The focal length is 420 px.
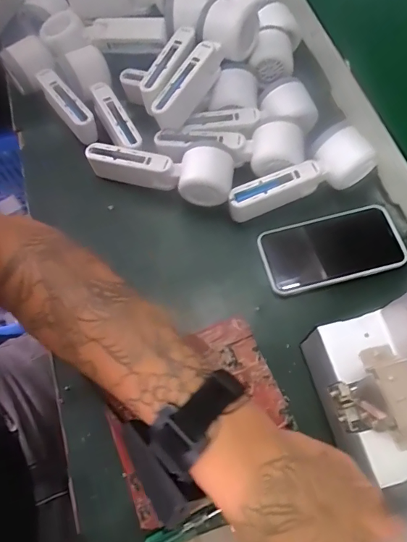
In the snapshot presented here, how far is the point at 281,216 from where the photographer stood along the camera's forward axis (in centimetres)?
45.7

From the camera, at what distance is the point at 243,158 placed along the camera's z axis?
0.462m

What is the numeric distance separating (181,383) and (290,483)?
8.6 centimetres

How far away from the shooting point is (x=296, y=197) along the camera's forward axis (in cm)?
45.6

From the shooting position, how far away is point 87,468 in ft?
1.244

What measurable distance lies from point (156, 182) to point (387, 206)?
0.257 meters

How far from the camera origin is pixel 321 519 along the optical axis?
247 millimetres

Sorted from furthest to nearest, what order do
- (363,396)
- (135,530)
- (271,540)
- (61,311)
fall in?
(135,530) → (363,396) → (61,311) → (271,540)

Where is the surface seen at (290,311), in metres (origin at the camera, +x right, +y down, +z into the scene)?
(0.088, 0.041, 0.429)

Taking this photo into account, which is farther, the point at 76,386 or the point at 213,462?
the point at 76,386

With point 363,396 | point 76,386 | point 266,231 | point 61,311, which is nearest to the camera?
point 61,311

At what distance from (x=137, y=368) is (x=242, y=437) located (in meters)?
0.079

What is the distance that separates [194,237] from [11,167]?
0.694 meters

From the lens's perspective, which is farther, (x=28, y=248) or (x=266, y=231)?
(x=266, y=231)

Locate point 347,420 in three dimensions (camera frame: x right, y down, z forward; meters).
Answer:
(0.112, 0.115, 0.331)

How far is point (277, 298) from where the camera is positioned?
0.433 m

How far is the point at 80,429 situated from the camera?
390mm

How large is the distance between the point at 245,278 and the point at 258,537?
9.61 inches

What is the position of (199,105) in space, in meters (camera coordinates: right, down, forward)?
(-0.005, -0.187, 0.462)

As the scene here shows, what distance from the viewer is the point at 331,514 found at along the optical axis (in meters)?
0.250

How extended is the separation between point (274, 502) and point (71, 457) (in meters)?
0.216

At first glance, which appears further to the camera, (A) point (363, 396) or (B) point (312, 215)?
(B) point (312, 215)

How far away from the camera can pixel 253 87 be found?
0.481m
